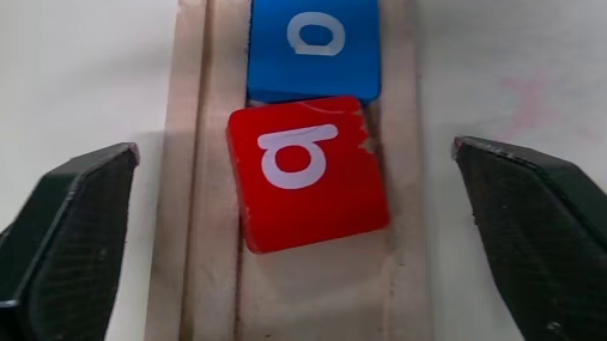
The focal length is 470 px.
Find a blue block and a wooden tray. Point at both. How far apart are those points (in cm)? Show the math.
Blue block: pixel (314, 46), depth ≈ 11.5 cm
Wooden tray: pixel (319, 327), depth ≈ 10.2 cm
Gap in the image plane ≈ 6.3 cm
Depth gap = 11.5 − 10.2 = 1.3 cm
Distance = √(gap in the image plane² + depth gap²) = √(6.3² + 1.3²) = 6.4 cm
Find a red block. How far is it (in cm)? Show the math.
Location: (308, 177)
Opposite edges: (294, 103), (320, 241)
Span in pixels = √((320 − 294)² + (241 − 103)²) = 140 px
Real span ≈ 3.1 cm
Distance = focal length × real span / span in pixels = 470 × 3.1 / 140 = 10.4 cm
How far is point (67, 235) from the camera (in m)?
0.067
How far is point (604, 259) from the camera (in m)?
0.061
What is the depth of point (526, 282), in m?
0.077
